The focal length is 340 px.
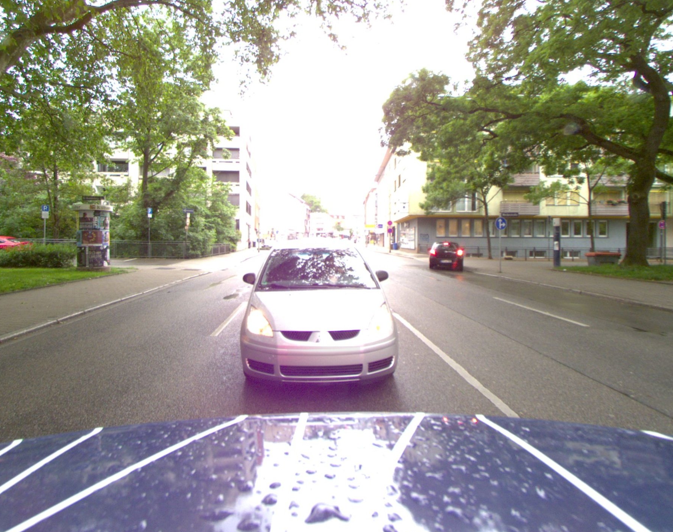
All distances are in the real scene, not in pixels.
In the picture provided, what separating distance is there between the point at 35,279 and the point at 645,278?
68.8ft

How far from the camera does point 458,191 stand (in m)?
25.2

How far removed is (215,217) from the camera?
31.1 metres

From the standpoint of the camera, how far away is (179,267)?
1854 cm

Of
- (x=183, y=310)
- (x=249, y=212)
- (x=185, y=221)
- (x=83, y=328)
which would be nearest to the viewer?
(x=83, y=328)

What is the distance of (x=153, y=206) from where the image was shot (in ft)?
80.0

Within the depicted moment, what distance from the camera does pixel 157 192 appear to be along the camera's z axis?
79.7 feet

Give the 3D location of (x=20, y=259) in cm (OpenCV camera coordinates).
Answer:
(-1504, -31, 1490)

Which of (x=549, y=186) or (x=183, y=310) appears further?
(x=549, y=186)

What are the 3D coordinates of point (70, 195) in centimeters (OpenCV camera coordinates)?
(-2195, -580, 2583)

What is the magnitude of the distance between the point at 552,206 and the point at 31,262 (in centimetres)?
4176

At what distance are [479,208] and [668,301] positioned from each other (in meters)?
26.4

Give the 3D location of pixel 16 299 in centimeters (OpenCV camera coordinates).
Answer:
(-842, 87, 831)

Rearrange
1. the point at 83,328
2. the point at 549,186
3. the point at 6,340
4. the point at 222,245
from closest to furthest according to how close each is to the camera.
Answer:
the point at 6,340 → the point at 83,328 → the point at 222,245 → the point at 549,186

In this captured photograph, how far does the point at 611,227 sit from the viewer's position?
37863 mm

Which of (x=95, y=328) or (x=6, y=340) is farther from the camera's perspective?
(x=95, y=328)

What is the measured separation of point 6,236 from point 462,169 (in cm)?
3138

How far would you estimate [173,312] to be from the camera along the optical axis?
781cm

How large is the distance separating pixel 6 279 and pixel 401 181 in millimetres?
36786

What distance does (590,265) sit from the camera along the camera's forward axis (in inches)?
731

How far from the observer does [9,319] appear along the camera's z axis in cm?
652

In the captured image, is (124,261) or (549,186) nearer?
(124,261)

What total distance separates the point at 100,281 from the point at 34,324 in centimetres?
662
